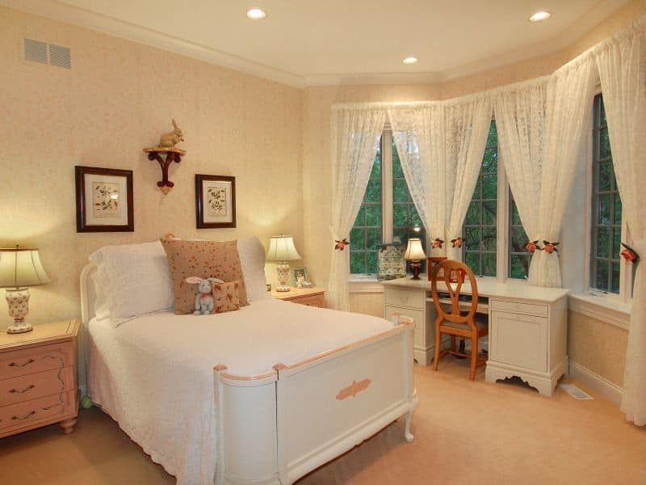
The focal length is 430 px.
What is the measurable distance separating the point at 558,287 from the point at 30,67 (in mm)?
4288

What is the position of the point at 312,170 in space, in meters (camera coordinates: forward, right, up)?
(4.59, -0.12, 0.76)

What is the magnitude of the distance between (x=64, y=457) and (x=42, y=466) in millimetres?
110

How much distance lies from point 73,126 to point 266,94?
182cm

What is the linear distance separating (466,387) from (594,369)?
0.98 m

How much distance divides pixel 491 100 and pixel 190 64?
273 centimetres

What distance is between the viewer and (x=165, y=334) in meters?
2.37

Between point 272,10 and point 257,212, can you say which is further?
point 257,212

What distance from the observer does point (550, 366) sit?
325 centimetres

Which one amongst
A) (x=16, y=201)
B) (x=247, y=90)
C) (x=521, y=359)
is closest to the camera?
(x=16, y=201)

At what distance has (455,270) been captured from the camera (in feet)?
11.6

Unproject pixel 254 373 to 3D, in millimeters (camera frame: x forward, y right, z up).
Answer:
(1864, -294, -565)

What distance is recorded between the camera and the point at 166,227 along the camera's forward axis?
3.56 metres

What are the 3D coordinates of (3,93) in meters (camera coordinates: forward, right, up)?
(2.79, -2.06, 0.96)

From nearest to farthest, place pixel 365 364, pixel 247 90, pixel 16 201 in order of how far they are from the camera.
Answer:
pixel 365 364
pixel 16 201
pixel 247 90

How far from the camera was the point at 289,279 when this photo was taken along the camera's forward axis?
14.6 feet

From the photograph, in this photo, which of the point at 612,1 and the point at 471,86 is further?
the point at 471,86

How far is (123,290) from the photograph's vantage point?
2.79 metres

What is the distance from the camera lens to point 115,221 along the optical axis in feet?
10.7

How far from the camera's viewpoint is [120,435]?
2.68 m

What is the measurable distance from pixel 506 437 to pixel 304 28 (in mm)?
3200

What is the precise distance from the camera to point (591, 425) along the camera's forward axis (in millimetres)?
2762

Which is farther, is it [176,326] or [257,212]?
[257,212]
